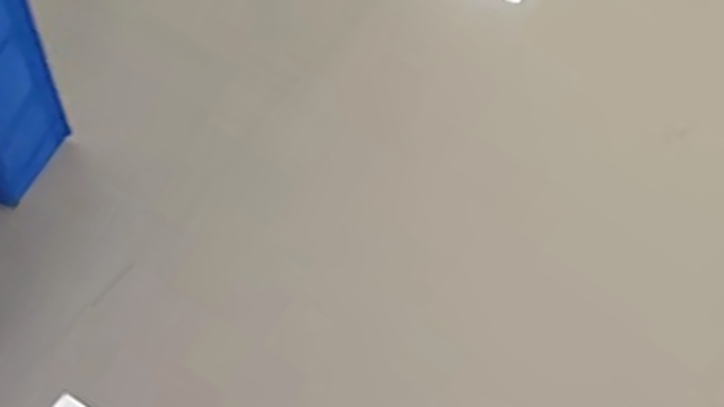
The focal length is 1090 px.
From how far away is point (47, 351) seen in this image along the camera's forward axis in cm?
173.7

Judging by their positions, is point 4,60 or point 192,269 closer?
point 4,60

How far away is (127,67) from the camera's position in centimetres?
207.2

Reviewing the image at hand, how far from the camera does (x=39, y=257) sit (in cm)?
204.2

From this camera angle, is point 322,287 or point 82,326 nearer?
point 82,326

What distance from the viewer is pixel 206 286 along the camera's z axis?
2.038m

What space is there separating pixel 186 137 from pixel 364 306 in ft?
1.536

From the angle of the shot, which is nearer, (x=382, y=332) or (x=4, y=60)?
(x=4, y=60)

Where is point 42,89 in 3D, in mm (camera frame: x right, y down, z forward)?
(-489, -173, 1627)

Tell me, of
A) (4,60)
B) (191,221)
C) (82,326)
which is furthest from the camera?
(191,221)

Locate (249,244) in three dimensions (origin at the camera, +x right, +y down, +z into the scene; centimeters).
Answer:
(-21.4, 7.8, 208.8)

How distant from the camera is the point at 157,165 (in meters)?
2.059

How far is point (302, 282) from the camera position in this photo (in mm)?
2094

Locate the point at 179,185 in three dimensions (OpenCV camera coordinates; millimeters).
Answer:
(-343, -31, 2047)

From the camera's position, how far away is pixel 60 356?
1.737 metres

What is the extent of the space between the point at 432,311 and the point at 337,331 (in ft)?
0.661

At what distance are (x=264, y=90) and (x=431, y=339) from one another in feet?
1.865

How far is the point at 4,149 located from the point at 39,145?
0.356 feet

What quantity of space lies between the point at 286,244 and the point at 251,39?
0.395 meters

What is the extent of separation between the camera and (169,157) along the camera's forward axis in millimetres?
2057

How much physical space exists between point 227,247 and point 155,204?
0.527 ft

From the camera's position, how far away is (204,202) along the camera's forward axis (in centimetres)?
206.2

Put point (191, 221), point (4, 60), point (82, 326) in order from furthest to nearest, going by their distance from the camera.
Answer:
point (191, 221) → point (82, 326) → point (4, 60)
